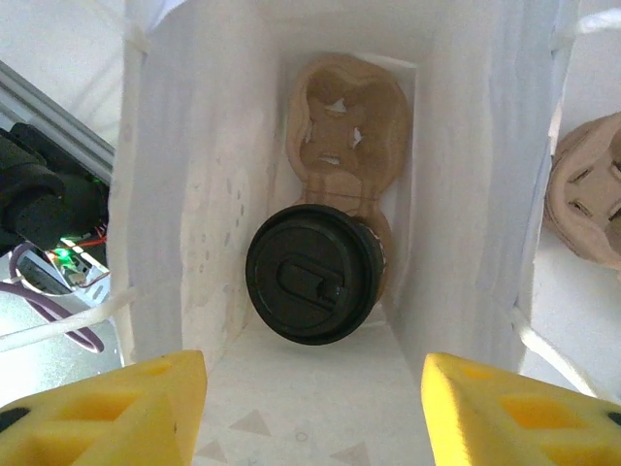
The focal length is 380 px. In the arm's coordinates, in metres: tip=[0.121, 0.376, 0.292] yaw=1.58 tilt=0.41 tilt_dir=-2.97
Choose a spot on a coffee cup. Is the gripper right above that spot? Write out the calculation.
Coffee cup: at (312, 275)
Where the gripper would land: (328, 278)
Offset right in the image ≈ -0.009 m
Offset up in the image ≈ 0.001 m
Image right, in the arm's axes = (cos(yaw), sin(yaw)) = (cos(1.58), sin(1.58)) = (-0.009, 1.000)
Image up, in the arm's axes = (-sin(yaw), cos(yaw)) = (-1.000, -0.009)
Move = offset right × image right + offset up × image up = -0.009 × (-0.009, 1.000) + 0.001 × (-1.000, -0.009) = (-0.001, -0.009) m
New position = tip + move = (0.121, 0.376) + (-0.001, -0.009) = (0.120, 0.367) m
Length of the move = √((-0.001)² + (-0.009)²) = 0.009 m
Lined up (within 0.02 m)? 0.009 < 0.02, so yes
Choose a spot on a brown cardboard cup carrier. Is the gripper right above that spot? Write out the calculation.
Brown cardboard cup carrier: at (345, 126)
Where the gripper would land: (328, 278)
Offset right in the image ≈ 0.011 m
Offset up in the image ≈ 0.112 m
Image right, in the arm's axes = (cos(yaw), sin(yaw)) = (cos(1.58), sin(1.58)) = (-0.009, 1.000)
Image up, in the arm's axes = (-sin(yaw), cos(yaw)) = (-1.000, -0.009)
Move = offset right × image right + offset up × image up = 0.011 × (-0.009, 1.000) + 0.112 × (-1.000, -0.009) = (-0.112, 0.010) m
New position = tip + move = (0.121, 0.376) + (-0.112, 0.010) = (0.009, 0.386) m
Length of the move = √((-0.112)² + 0.010²) = 0.112 m
Lined up (within 0.02 m)? 0.112 ≥ 0.02, so no
